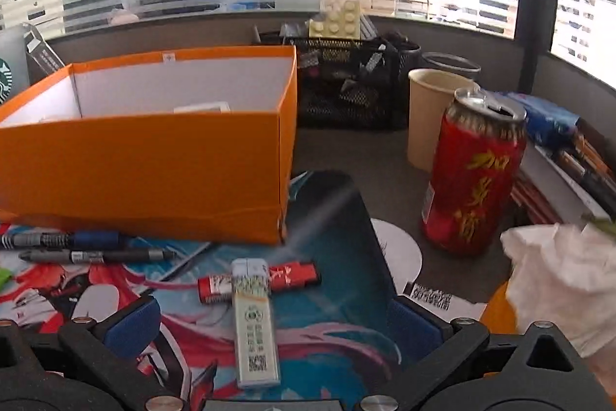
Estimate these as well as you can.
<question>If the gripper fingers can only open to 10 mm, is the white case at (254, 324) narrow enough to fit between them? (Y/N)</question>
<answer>N</answer>
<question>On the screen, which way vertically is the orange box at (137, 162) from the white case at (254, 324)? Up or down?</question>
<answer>up</answer>
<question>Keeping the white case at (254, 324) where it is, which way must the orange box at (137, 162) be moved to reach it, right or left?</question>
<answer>right</answer>
